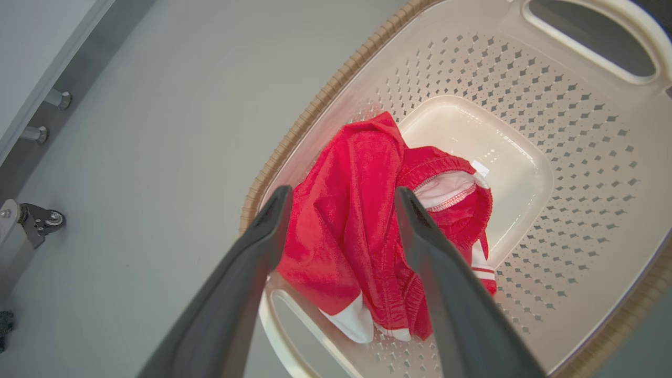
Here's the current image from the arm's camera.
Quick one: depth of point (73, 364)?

That's 17.4 inches.

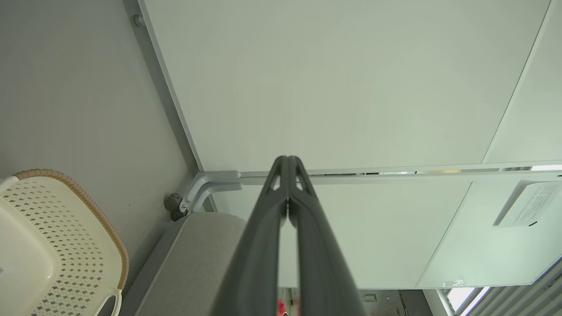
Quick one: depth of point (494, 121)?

That's 30.5 inches.

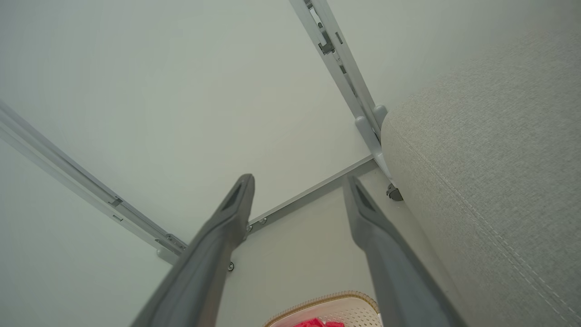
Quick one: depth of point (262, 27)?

That's 25.0 inches.

